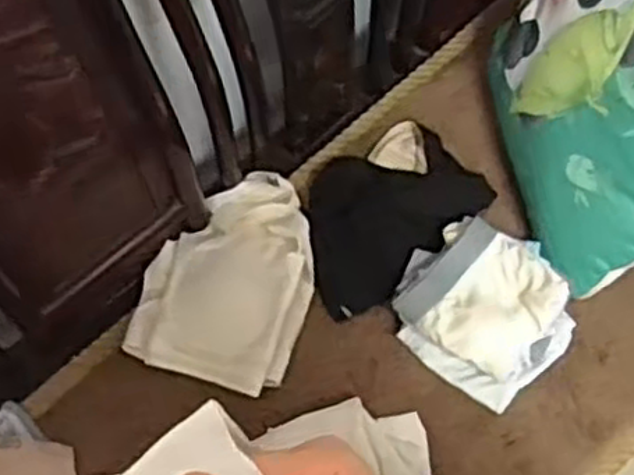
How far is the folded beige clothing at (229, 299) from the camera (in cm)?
101.0
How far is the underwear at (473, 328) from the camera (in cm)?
99.7
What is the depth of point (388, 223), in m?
1.012
